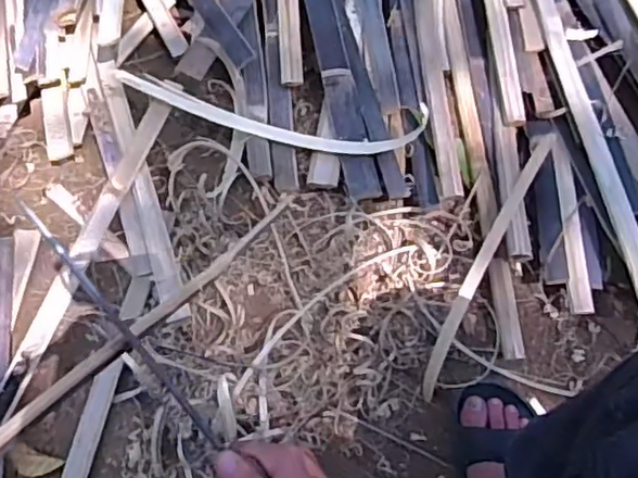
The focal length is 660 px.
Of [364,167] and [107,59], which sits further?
[107,59]

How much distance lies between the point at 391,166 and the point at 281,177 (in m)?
0.140

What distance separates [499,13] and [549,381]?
0.492 meters

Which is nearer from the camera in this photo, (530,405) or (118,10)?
(530,405)

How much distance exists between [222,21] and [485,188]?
0.410 metres

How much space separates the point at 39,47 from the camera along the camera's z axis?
2.889 feet

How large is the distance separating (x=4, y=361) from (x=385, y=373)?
45.9 cm

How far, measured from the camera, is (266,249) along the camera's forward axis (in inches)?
32.93

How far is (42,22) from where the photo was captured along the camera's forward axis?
906 millimetres

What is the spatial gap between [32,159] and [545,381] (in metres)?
0.736

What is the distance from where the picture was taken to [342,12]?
0.942m

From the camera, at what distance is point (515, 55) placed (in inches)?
34.75

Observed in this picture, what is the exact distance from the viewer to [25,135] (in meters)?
0.917

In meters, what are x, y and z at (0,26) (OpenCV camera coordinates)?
(-0.454, -0.302, 0.939)

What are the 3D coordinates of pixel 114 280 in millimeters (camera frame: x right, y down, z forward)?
(-261, 53, 841)

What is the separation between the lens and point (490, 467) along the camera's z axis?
0.700 meters

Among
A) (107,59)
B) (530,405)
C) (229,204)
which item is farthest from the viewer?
(107,59)

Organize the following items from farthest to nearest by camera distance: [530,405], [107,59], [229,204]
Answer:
[107,59], [229,204], [530,405]

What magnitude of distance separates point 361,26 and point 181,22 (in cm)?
27.0

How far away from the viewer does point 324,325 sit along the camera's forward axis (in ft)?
2.663

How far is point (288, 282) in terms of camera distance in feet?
2.691

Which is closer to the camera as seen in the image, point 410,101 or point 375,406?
point 375,406

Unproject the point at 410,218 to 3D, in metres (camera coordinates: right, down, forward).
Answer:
(0.117, -0.026, 0.843)
